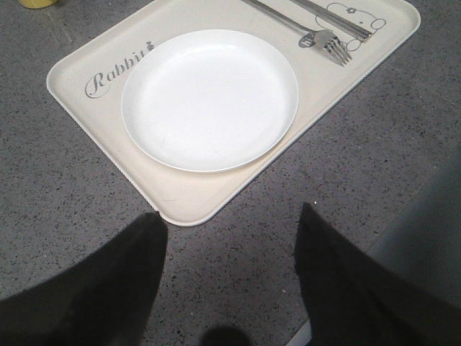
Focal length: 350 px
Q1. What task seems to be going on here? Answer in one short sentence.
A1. A place setting seems to be being arranged on a tray.

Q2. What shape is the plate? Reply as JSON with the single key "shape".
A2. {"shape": "round"}

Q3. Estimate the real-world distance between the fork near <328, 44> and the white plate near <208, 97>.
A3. That's roughly 15.5 centimetres.

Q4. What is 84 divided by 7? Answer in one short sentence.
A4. 84 divided by 7 is 12.

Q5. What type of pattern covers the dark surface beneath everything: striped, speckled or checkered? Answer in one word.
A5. Speckled

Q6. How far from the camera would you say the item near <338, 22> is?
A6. Roughly 43.0 centimetres.

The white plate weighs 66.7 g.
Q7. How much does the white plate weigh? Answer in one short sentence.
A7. The white plate weighs 66.7 g.

